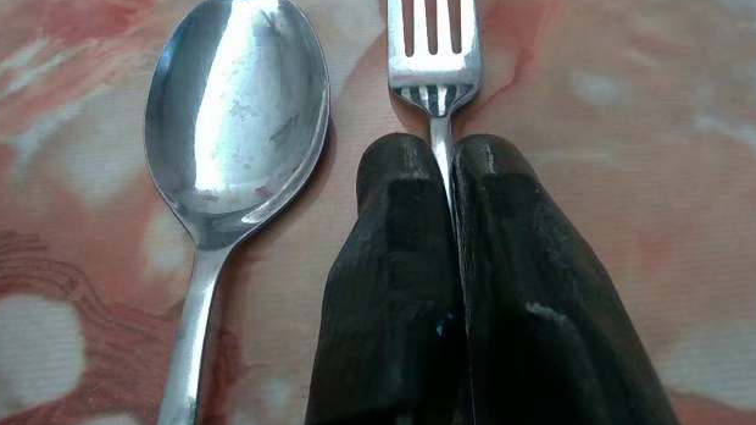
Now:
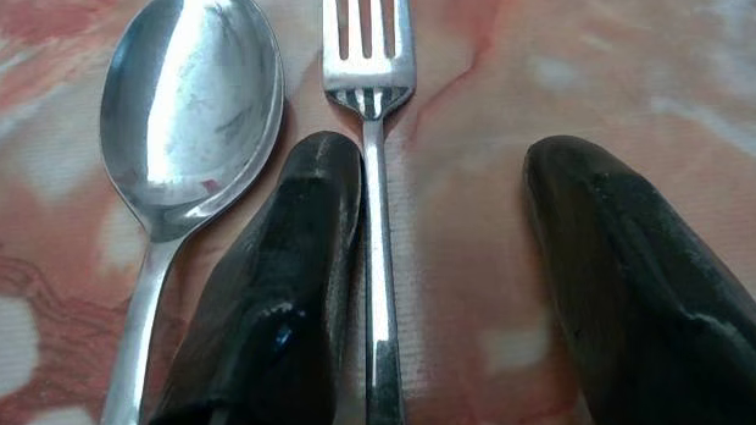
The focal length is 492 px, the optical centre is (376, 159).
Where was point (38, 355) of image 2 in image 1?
[85, 361]
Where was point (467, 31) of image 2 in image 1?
[508, 42]
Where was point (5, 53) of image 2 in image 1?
[45, 53]
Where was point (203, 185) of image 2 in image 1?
[248, 193]
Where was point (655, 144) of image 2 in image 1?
[701, 164]
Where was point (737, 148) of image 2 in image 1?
out of view
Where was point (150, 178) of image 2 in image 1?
[196, 186]
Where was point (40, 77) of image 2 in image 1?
[81, 78]
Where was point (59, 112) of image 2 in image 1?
[100, 115]
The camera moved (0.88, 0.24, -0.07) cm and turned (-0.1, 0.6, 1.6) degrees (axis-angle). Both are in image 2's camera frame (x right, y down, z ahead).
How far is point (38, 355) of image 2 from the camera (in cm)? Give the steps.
Match in image 1: (85, 361)
Lens distortion: small
Corrected for the turn = (85, 361) rotated by (0.1, -0.6, -1.6) degrees = (84, 369)
Shift in x = 84 − 38 = 46 px
Pixels from centre = 84 − 376 = -292 px
Depth = (focal length × move right − pixels from centre × move ahead) ÷ shift = (492 × 0.88 − (-292) × (-0.07)) ÷ 46 = (432.96 − 20.44) ÷ 46 = 412.52 ÷ 46 = 9.0 cm
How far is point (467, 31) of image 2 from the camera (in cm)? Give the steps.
Match in image 1: (508, 42)
Lens distortion: small
Corrected for the turn = (508, 42) rotated by (0.1, -0.6, -1.6) degrees = (499, 38)
Shift in x = 499 − 467 = 32 px
Pixels from centre = 499 − 376 = 123 px
Depth = (focal length × move right − pixels from centre × move ahead) ÷ shift = (492 × 0.88 − 123 × (-0.07)) ÷ 32 = (432.96 − (-8.61)) ÷ 32 = 441.57 ÷ 32 = 13.8 cm
